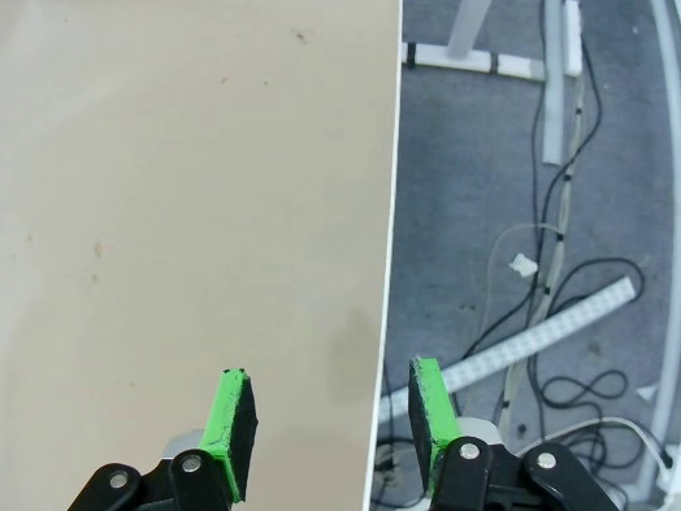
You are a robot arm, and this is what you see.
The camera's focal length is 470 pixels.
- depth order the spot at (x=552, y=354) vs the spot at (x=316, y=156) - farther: the spot at (x=552, y=354)
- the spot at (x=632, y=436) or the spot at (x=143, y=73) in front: the spot at (x=143, y=73)
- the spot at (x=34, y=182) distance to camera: 34.7 centimeters
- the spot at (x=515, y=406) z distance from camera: 115.1 centimeters
